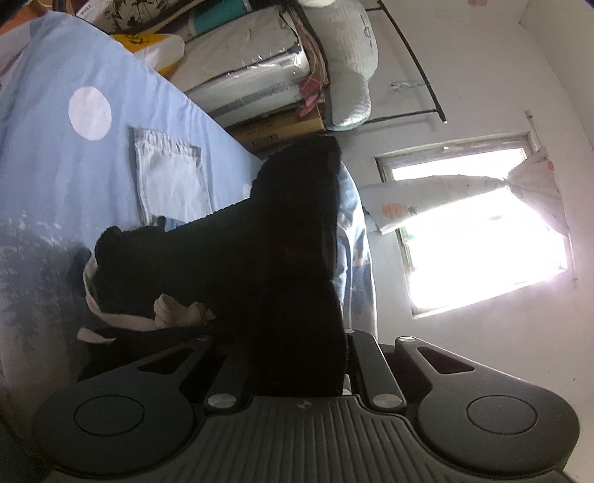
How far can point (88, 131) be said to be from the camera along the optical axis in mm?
270

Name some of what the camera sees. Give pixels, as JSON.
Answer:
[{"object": "blue bedsheet", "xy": [55, 156]}, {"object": "thick black knitted garment", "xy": [282, 237]}, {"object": "window", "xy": [478, 230]}]

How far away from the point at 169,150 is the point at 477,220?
1.614 metres

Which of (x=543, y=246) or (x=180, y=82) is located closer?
(x=180, y=82)

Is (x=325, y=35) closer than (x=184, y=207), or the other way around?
(x=184, y=207)

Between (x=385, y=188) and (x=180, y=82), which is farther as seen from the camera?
(x=385, y=188)

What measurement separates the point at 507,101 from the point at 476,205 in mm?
825

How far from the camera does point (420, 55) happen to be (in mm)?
1363

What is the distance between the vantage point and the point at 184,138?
0.536 metres

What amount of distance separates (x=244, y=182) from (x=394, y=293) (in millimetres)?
1020

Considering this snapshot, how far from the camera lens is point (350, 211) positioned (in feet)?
3.420

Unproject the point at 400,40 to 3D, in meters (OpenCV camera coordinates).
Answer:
(0.625, -1.438, 1.356)

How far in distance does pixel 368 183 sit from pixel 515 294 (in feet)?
3.692

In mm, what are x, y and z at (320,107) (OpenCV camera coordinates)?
(65, -713, 1202)

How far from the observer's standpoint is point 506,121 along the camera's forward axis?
1.303m

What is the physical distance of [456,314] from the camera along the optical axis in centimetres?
139.7

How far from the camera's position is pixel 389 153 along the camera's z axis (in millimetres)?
1511

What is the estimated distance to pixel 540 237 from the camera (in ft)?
4.233
